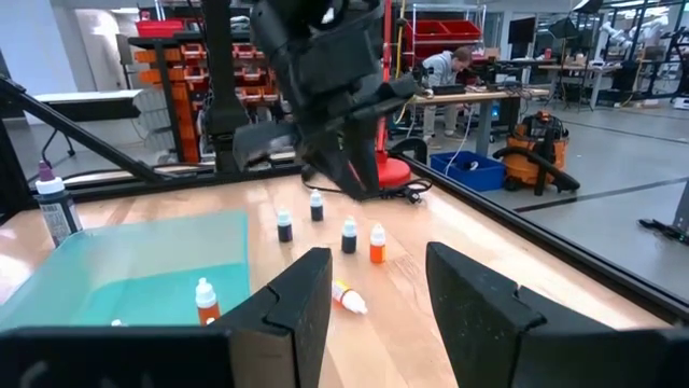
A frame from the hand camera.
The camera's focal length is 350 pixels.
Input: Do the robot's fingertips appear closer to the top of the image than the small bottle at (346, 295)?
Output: Yes.
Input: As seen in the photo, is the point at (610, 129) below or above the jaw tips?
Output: Above.
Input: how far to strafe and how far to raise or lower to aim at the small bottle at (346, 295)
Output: Left by 0.011 metres, down by 0.161 metres.
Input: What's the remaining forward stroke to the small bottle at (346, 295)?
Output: Approx. 0.198 metres.
